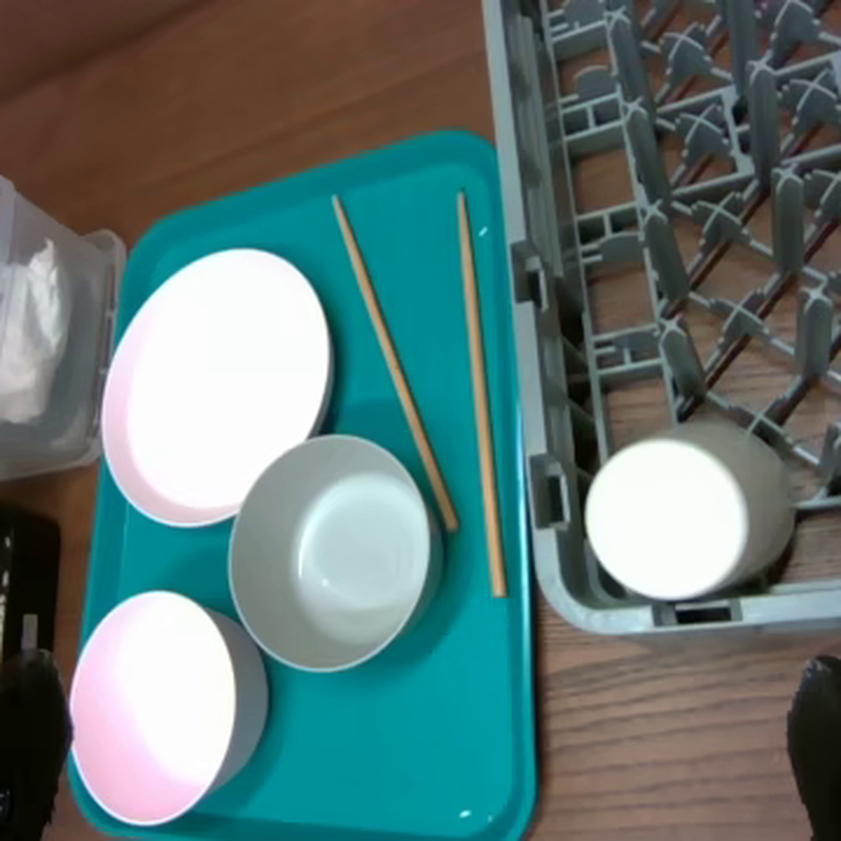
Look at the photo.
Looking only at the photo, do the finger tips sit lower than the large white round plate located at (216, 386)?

Yes.

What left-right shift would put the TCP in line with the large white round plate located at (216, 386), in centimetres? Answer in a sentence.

Lining my fingers up with the large white round plate located at (216, 386) takes a sideways move of 14.3 cm to the left.

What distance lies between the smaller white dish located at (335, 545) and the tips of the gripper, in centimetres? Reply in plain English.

Straight-line range from the fingertips to the smaller white dish located at (335, 545): 34.8 cm.

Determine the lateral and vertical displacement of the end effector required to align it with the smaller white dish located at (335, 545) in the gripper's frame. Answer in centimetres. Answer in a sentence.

The sideways and vertical offset from the gripper's axis to the smaller white dish located at (335, 545) is 5.4 cm to the left and 17.7 cm down.

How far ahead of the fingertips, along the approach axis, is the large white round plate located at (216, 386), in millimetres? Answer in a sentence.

Along where the gripper points, the separation between its tips and the large white round plate located at (216, 386) is 398 mm.

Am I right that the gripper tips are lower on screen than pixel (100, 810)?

No.

